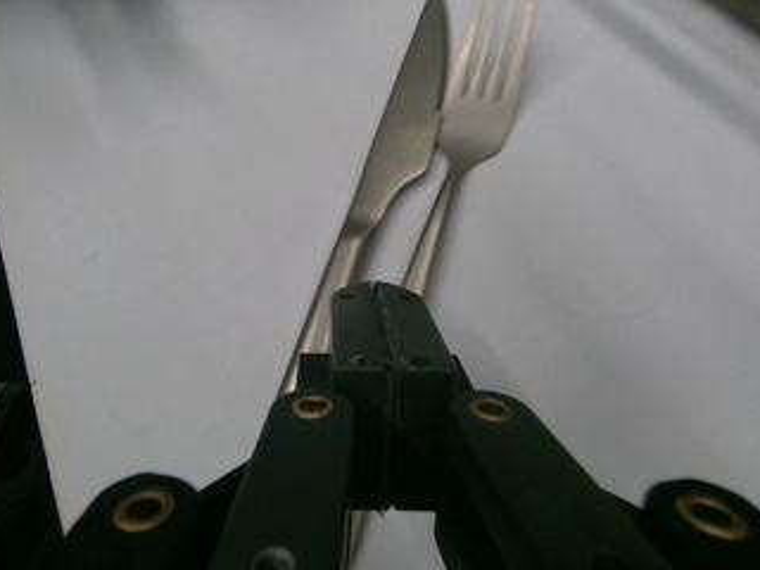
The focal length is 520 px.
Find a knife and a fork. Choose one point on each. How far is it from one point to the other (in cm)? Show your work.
Knife: pixel (400, 160), depth ≈ 17.0 cm
Fork: pixel (485, 74), depth ≈ 18.4 cm
Difference across the image ≈ 4.7 cm
Depth difference = 18.4 - 17.0 = 1.4 cm
Straight-line distance = sqrt(difference across the image^2 + depth difference^2) = sqrt(4.7^2 + 1.4^2) = 4.9 cm
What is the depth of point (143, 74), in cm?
21.9
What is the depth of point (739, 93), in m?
0.162
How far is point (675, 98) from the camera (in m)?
0.165
